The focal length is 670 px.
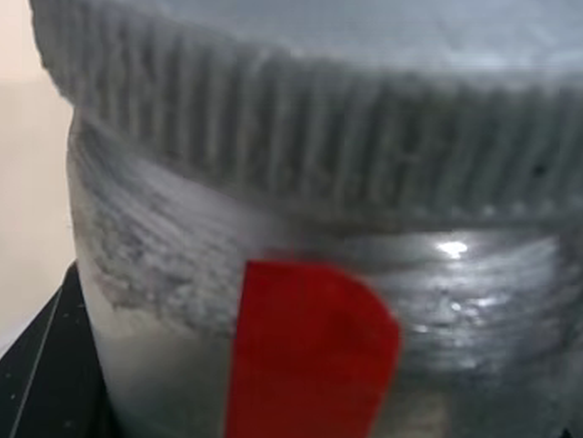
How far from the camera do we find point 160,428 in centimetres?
5.8

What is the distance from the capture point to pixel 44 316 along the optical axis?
2.78 inches

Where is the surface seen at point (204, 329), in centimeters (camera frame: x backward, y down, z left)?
(-5.4, 0.9, 0.7)

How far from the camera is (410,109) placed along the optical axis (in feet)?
0.146

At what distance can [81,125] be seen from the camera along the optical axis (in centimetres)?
5.6

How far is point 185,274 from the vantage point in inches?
2.12

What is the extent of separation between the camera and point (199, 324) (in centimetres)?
5.4

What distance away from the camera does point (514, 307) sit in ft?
0.186

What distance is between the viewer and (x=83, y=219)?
5.6cm

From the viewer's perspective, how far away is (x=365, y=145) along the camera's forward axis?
0.152 ft

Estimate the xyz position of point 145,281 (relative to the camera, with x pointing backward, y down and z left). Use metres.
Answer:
(-0.054, 0.005, 0.012)
